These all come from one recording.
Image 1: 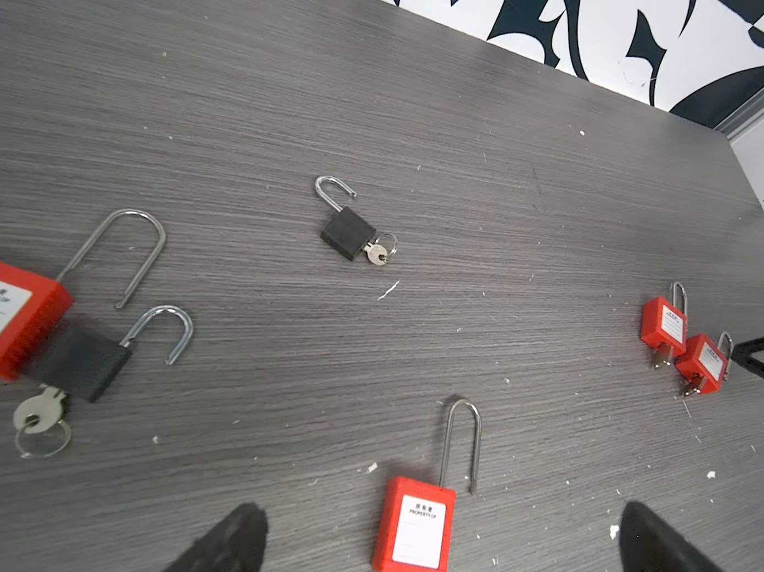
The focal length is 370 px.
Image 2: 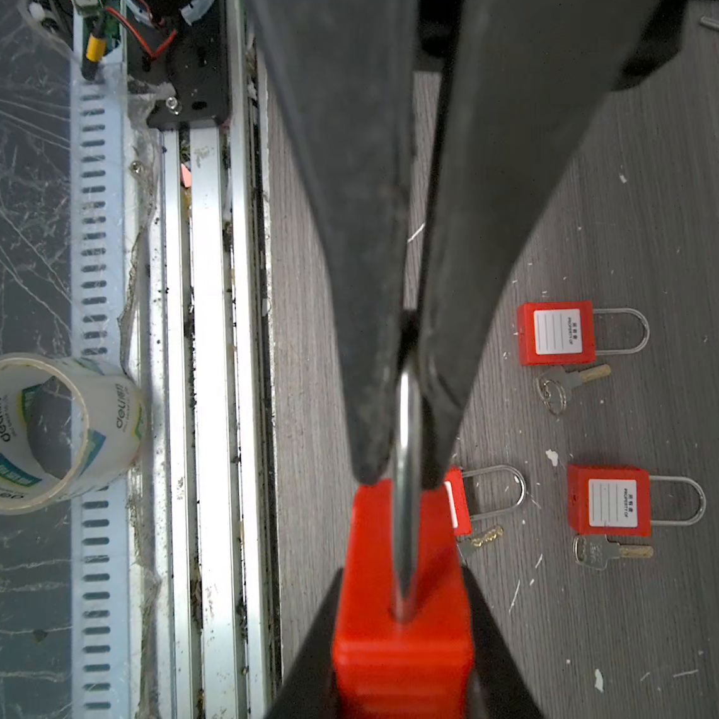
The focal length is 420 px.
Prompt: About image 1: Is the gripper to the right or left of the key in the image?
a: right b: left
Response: a

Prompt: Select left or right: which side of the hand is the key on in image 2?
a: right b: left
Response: a

